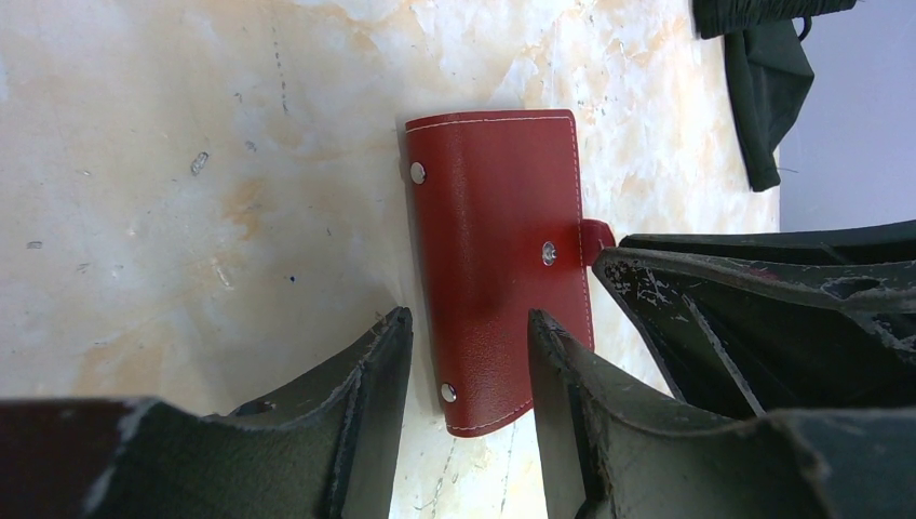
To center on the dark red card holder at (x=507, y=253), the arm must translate right.
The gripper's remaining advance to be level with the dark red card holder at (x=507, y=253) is 2 centimeters.
